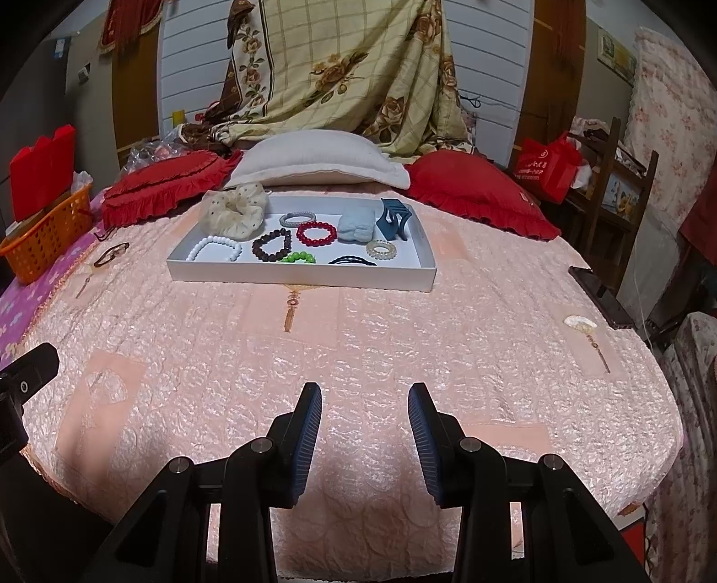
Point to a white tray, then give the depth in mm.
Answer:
(303, 276), 319 mm

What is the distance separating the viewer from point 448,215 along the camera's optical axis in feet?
1.75

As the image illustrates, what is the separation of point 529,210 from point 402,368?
1.638 feet

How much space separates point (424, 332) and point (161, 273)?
0.35 m

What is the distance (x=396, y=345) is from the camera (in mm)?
263

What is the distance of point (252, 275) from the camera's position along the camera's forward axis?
1.030 ft

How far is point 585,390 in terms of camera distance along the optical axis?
22.1cm

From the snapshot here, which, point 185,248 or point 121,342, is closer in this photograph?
point 121,342

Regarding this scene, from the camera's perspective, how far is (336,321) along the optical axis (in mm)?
281

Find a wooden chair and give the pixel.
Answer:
[602, 185]

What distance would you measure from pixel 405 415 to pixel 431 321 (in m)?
0.12

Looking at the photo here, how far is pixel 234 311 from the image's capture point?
0.28 metres

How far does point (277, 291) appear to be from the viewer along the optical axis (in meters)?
0.31

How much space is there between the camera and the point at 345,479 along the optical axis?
0.16 meters

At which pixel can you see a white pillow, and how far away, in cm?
(321, 164), 54.1 cm

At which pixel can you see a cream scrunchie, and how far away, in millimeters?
(236, 215), 406 millimeters

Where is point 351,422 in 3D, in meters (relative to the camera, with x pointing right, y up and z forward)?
(-0.005, -0.098, 0.196)

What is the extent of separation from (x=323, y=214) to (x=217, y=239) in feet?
0.61

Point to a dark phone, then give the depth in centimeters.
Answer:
[600,292], 37.1 centimeters

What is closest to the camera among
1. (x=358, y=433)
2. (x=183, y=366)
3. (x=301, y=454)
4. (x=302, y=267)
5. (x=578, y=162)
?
(x=301, y=454)

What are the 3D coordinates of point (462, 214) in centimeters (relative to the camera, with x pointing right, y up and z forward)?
(21.1, 16.0, 53.5)

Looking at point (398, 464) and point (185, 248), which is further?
point (185, 248)
